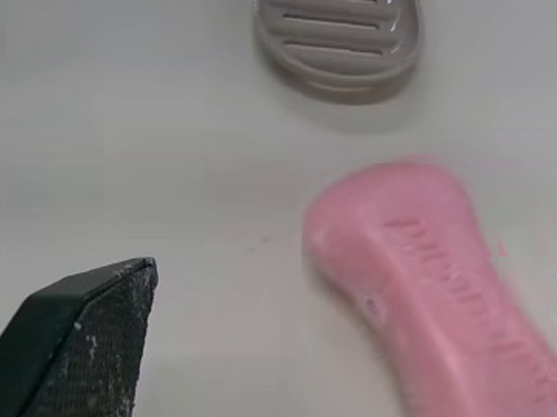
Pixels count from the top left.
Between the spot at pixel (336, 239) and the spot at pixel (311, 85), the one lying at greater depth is the spot at pixel (311, 85).
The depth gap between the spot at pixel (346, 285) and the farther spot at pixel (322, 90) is four centimetres.
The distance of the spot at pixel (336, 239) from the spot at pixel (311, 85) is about seven centimetres.
